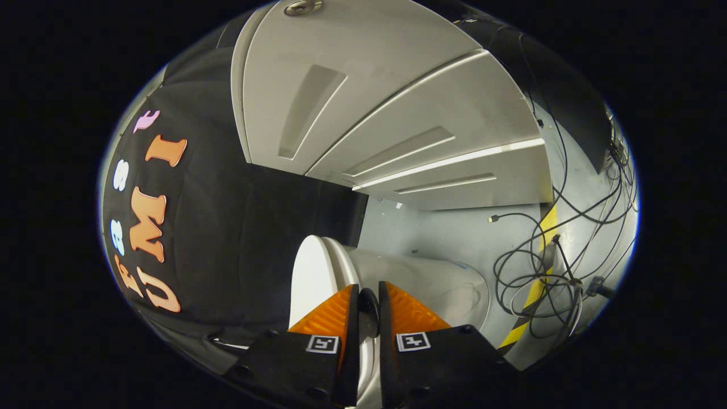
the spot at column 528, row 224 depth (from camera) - 0.26 meters.
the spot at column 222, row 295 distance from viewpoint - 0.63 meters.
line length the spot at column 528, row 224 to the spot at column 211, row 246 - 1.06 meters.
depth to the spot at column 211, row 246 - 0.58 meters.
